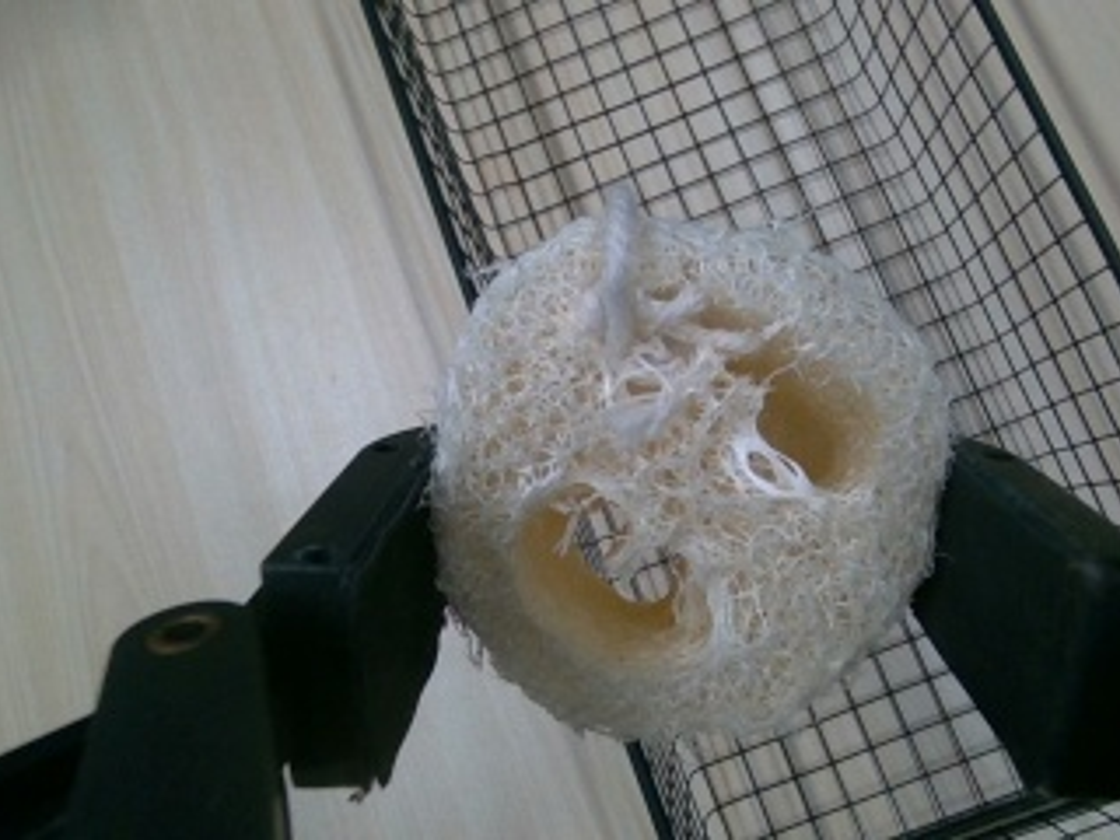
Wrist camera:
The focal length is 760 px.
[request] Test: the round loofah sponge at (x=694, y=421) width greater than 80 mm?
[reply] nope
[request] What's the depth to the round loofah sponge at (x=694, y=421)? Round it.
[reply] I'd estimate 3 in.
